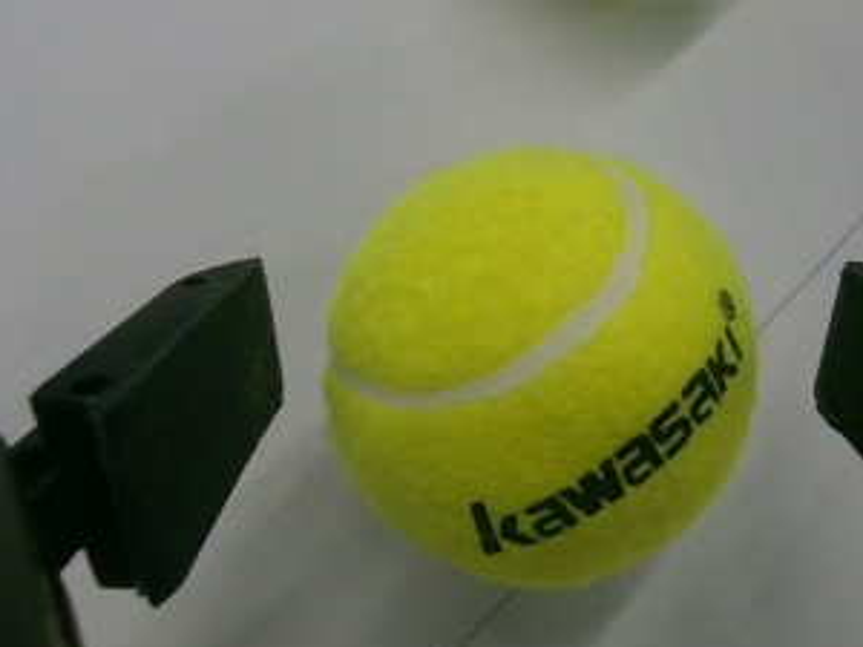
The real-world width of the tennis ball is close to 0.057 m.
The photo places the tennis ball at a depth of 0.071 m.
